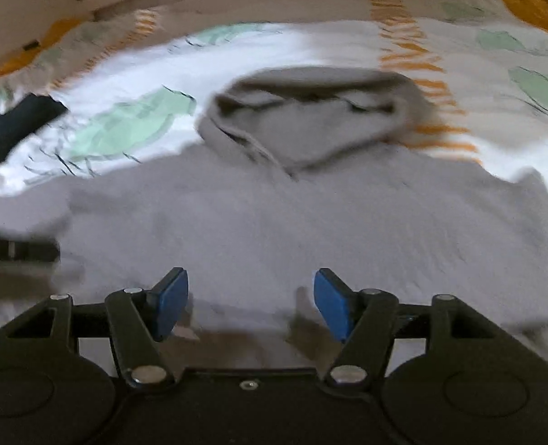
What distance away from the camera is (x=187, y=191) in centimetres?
29.0

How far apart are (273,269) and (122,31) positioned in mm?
1211

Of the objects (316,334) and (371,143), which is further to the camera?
(371,143)

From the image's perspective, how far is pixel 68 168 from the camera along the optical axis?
38.8 cm

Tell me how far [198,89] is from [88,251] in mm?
380

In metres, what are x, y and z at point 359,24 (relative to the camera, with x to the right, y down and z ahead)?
(0.199, -0.437, 0.644)

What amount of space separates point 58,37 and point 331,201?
1388 millimetres

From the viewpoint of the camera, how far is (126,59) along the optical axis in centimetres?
79.2

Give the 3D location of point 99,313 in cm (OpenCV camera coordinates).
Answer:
(-4.7, 2.6, 8.2)

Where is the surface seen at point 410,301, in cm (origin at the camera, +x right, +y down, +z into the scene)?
(7.8, 4.5, 17.8)

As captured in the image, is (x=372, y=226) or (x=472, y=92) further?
(x=472, y=92)

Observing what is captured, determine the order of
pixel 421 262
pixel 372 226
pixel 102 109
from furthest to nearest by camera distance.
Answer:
pixel 102 109 → pixel 372 226 → pixel 421 262

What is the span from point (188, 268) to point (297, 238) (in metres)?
0.077

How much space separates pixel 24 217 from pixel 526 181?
0.488 metres

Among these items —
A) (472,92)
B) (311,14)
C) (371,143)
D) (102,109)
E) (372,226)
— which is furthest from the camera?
(311,14)

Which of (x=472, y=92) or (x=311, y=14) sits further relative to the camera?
(x=311, y=14)

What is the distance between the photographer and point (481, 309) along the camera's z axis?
16.1 cm

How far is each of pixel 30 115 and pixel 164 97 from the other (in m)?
0.300

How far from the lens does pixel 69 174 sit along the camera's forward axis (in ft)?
1.242

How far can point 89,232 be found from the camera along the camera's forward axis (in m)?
0.265

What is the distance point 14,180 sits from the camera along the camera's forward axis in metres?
0.397

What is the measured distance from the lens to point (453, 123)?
31.8 centimetres

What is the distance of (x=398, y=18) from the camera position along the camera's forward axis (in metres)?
0.675
